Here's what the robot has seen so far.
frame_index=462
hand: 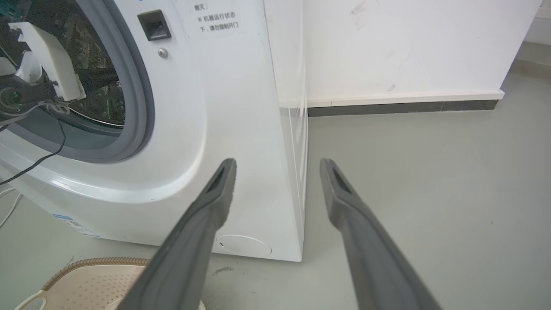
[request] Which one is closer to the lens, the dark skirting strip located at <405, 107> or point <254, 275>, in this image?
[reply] point <254, 275>
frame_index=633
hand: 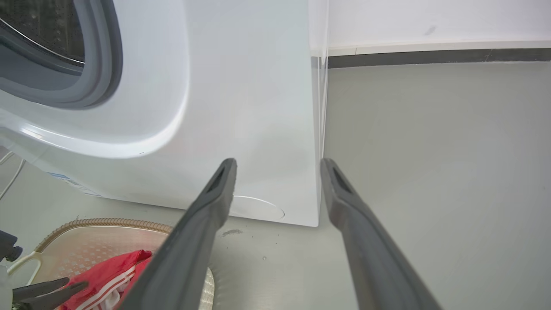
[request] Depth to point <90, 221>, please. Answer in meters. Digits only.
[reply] 0.346
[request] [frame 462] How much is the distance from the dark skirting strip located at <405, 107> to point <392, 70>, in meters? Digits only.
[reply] 0.159
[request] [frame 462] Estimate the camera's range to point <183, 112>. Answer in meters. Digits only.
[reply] 0.238
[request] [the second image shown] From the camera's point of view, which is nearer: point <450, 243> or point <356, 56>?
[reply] point <450, 243>
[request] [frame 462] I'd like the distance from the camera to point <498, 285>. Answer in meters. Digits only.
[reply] 0.367
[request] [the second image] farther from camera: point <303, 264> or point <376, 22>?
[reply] point <376, 22>
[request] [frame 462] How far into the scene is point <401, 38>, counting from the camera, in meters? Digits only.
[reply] 0.641
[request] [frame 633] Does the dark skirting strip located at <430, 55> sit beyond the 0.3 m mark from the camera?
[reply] yes
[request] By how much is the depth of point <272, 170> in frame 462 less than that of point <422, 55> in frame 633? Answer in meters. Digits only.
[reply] 0.398
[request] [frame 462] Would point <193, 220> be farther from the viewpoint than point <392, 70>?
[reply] no
